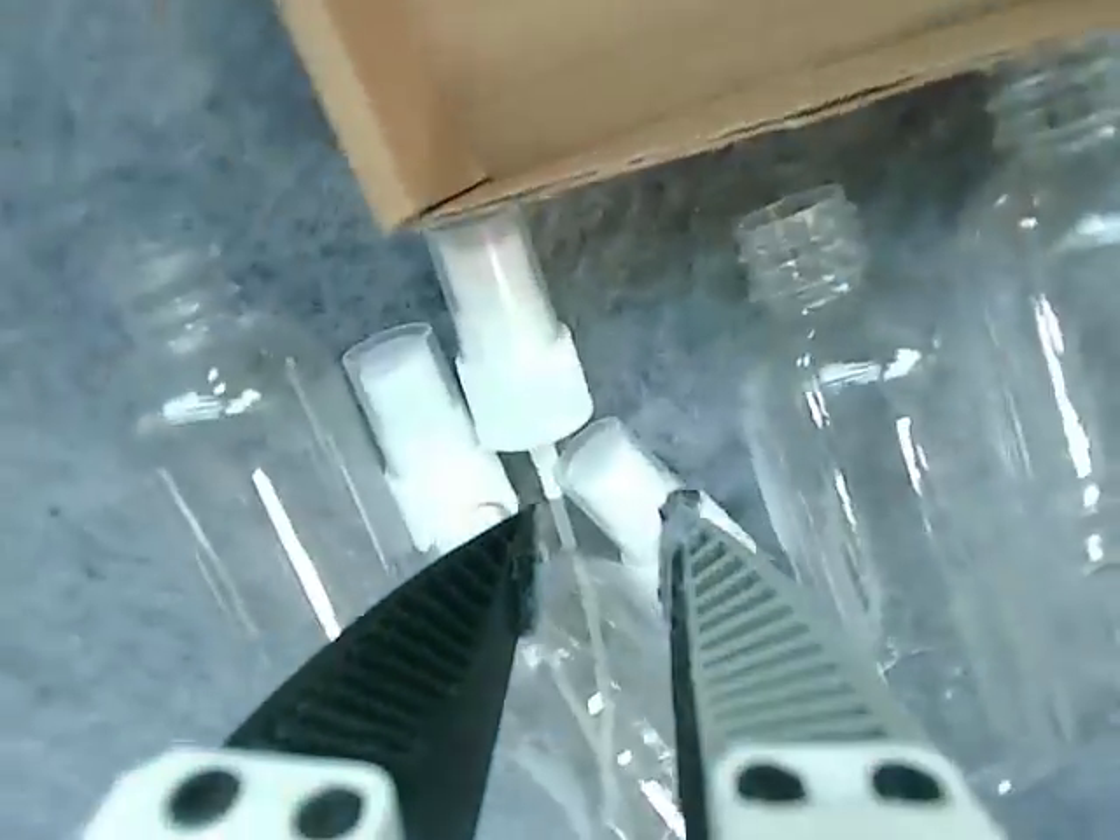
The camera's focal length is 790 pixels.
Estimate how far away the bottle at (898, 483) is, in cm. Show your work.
True span ~ 4.4 cm
Endpoints: (772, 518), (989, 458)
Apparent span = sqrt((989 - 772)**2 + (518 - 458)**2) = 225 px
Distance = focal length * true span / apparent span = 790 * 4.4 / 225 = 15.4 cm
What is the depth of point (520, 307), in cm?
13.9
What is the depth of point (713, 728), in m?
0.084
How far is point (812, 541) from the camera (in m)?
0.168
